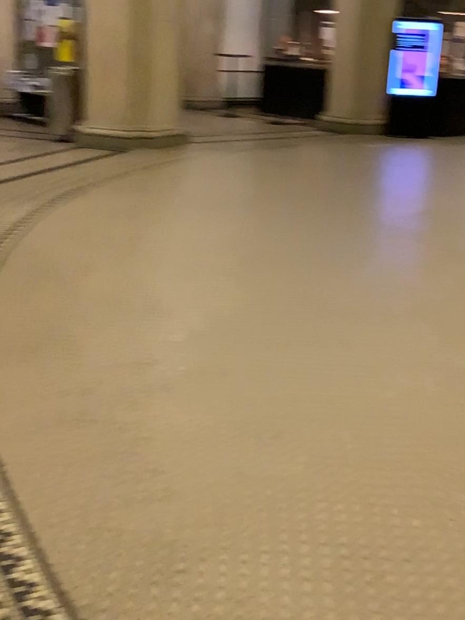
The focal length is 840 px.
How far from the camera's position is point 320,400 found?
3.35 meters

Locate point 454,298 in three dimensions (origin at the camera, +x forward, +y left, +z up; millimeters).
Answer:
(4668, -1244, 65)

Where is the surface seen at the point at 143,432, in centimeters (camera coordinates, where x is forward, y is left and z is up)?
(303, 31, -43)

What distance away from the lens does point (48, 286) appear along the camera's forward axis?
4.49 m

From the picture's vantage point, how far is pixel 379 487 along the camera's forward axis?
2.73 metres

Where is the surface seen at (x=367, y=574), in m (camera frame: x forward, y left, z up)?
(2.30, -0.36, -0.70)

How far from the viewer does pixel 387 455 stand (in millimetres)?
2930

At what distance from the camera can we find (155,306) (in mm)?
4317

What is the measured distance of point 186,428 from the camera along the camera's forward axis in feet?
10.1

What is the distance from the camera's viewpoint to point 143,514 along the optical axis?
2.53 m

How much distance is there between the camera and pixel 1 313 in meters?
4.06

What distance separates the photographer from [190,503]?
8.56 ft
